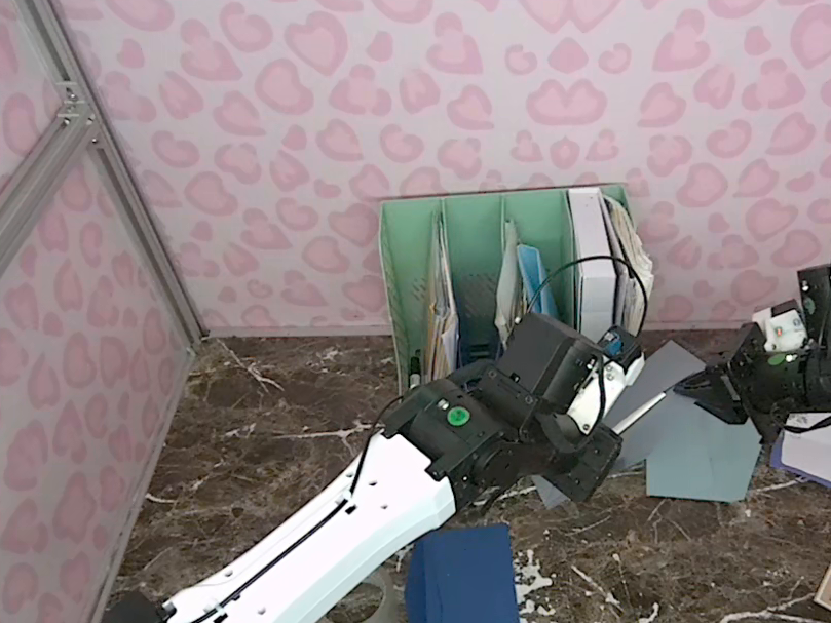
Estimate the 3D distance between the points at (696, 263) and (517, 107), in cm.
37.5
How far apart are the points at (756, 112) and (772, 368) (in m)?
0.47
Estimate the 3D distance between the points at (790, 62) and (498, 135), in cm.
37.8
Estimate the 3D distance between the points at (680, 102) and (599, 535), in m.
0.57
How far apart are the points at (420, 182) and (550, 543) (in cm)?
52.7
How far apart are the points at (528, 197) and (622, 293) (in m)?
0.19
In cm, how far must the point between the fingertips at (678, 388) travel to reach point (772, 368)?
12.7
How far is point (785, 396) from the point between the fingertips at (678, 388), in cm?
14.0
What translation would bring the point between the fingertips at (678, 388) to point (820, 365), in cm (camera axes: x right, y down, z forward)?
9.0, -1.8, -14.4
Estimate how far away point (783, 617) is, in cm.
92.9
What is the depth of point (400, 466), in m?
0.50
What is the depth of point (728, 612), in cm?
93.3
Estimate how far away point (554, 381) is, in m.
0.57
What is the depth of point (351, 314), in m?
1.25
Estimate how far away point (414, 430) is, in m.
0.52
